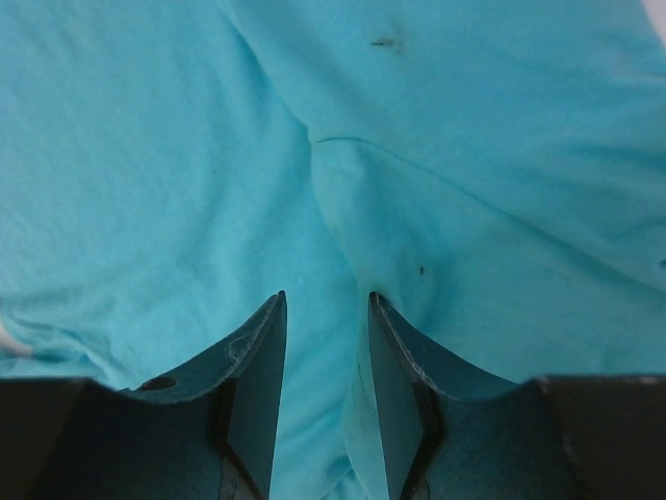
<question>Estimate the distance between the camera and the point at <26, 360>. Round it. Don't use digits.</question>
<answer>twenty-three centimetres</answer>
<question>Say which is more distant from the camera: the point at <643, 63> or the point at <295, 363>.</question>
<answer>the point at <295, 363></answer>
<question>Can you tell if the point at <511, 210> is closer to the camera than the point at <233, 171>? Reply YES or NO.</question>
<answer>YES</answer>
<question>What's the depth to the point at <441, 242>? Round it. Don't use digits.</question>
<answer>sixteen centimetres</answer>
